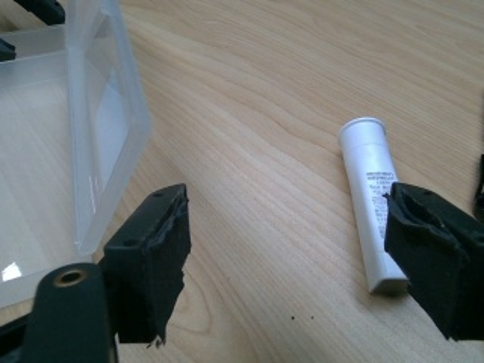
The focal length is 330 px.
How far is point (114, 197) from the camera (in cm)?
13.1
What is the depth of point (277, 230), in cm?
16.3
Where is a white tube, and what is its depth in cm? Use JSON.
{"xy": [372, 197], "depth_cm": 15.0}
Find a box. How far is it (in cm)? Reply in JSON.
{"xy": [14, 152], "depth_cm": 19.4}
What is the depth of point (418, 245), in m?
0.080
